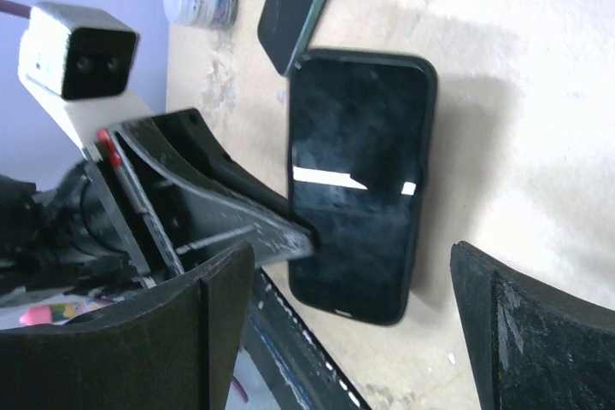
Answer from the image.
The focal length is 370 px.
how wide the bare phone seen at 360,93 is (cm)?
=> about 7.4 cm
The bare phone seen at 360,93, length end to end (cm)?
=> about 14.9 cm
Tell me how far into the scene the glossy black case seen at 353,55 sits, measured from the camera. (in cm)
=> about 17.4 cm
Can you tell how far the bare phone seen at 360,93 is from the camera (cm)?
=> about 17.8 cm
